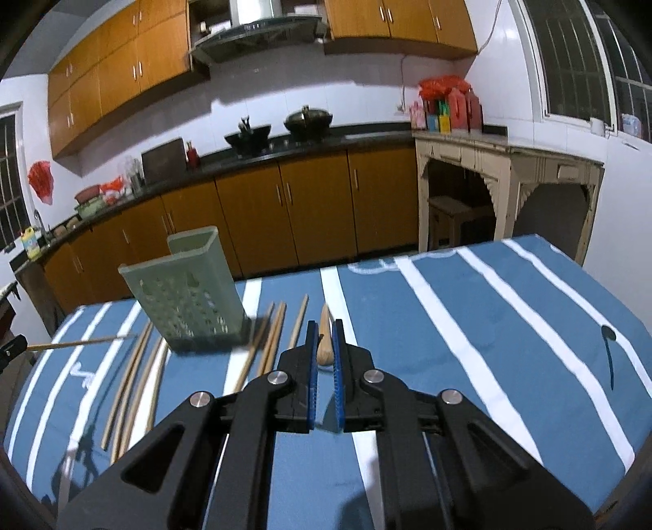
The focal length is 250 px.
If I'm looking through this camera, how far away is the surface at (220, 217)? Give it in metres.
1.38 m

If I'm looking through this camera, how far away is the surface at (257, 91)? Give it in metres.
1.49 m

If I'm looking through this camera, how far away is the surface at (386, 250)? Give it in metres.
1.63 m

If I'm looking through this camera, how far away is the surface at (308, 419)? Give it in metres.
0.06 m

